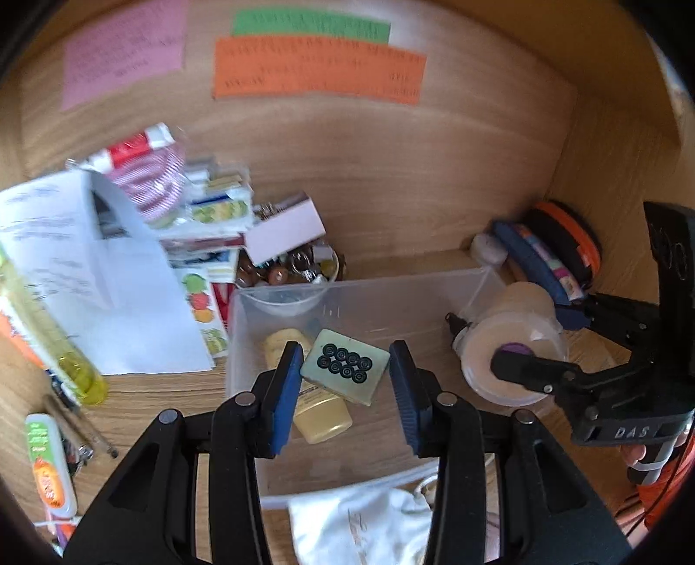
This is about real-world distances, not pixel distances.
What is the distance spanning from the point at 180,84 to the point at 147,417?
0.306 meters

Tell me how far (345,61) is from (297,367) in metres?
0.257

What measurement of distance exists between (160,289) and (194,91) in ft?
0.584

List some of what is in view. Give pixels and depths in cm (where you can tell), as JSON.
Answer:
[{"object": "yellow bottle", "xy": [57, 343]}, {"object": "clear plastic bin", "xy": [361, 300]}, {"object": "pale green mahjong tile", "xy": [345, 372], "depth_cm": 10.5}, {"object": "white cloth bag", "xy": [369, 522]}, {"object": "yellow tube", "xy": [313, 407], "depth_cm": 18.6}]

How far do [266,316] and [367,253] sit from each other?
0.175 meters

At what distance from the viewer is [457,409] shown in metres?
0.069

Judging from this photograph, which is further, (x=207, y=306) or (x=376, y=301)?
(x=376, y=301)

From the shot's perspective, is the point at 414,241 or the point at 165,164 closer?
the point at 165,164

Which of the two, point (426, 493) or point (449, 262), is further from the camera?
point (449, 262)

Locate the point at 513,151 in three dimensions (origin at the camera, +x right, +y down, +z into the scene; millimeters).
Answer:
(248, -194, 308)

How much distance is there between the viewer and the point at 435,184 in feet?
1.045

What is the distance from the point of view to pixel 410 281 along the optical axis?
9.40 inches

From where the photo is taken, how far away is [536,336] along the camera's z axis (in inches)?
4.63

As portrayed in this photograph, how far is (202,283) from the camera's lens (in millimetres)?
177

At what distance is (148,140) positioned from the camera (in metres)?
0.142

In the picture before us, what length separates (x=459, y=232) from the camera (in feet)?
1.282

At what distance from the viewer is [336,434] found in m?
0.185

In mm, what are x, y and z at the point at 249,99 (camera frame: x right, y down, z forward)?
(-90, -168, 192)
